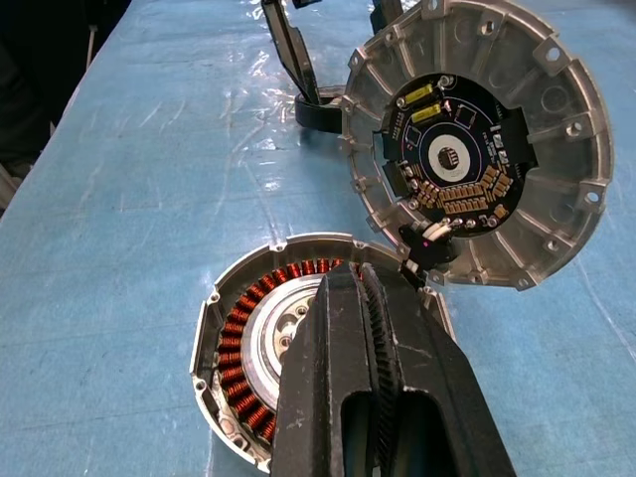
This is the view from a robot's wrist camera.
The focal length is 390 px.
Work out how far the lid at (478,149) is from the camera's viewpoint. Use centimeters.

11.7

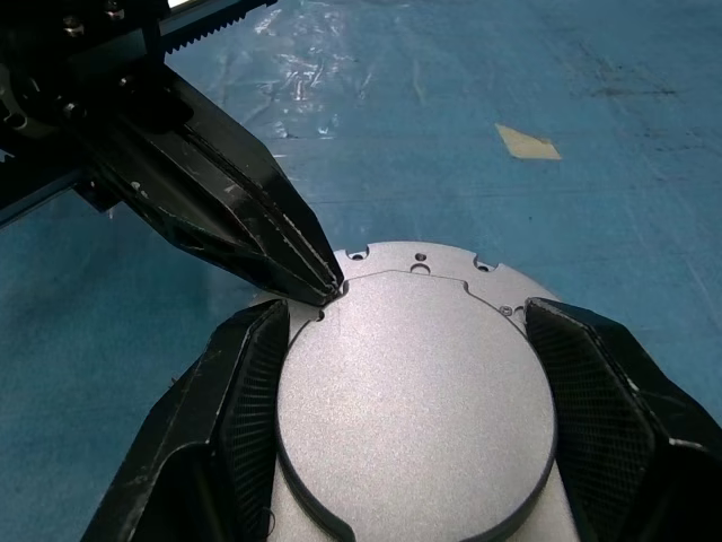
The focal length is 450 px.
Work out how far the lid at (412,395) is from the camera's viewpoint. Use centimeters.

8.2

